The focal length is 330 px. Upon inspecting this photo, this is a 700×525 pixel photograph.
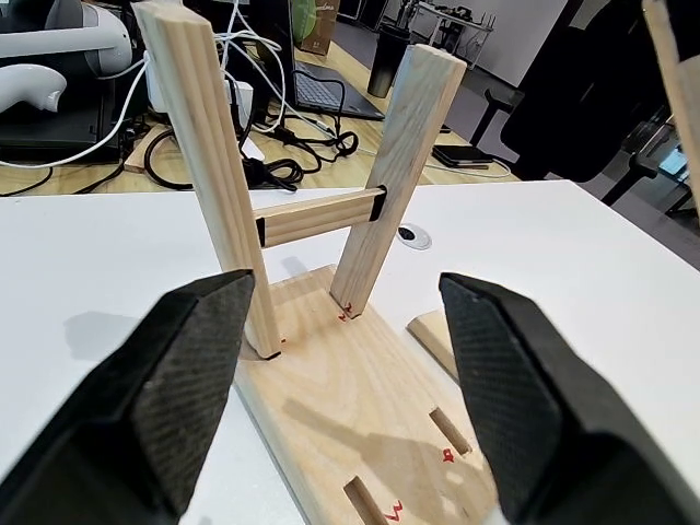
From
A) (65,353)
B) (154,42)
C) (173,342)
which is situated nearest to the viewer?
(173,342)

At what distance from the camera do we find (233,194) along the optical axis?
0.516ft

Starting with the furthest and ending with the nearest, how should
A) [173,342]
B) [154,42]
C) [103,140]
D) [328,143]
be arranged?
[328,143], [103,140], [154,42], [173,342]

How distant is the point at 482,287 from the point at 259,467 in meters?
0.219

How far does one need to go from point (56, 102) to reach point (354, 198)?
427 mm

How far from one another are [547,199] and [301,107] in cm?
61.0

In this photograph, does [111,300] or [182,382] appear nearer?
[182,382]

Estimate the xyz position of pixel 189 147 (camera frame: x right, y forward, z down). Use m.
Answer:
(-0.067, 0.140, -0.052)

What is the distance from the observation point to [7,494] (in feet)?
0.126

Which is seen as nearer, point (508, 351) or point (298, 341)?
point (508, 351)

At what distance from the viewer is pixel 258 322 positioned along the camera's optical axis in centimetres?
22.1

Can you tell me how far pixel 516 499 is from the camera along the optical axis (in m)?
0.062

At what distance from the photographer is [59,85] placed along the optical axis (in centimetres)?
40.5

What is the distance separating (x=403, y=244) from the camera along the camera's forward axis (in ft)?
1.580

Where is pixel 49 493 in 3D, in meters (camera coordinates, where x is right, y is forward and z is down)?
(-0.038, 0.042, 0.028)

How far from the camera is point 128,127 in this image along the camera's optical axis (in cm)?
46.3

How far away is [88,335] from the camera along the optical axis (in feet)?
0.864

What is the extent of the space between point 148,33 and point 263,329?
16.6 cm

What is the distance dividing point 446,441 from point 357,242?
0.573ft

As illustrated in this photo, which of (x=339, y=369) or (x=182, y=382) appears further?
(x=339, y=369)

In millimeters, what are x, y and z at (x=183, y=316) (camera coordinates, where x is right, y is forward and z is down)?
(-33, 66, 9)

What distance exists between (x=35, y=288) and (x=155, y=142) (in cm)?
28.6

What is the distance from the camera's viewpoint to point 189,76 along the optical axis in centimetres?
12.1
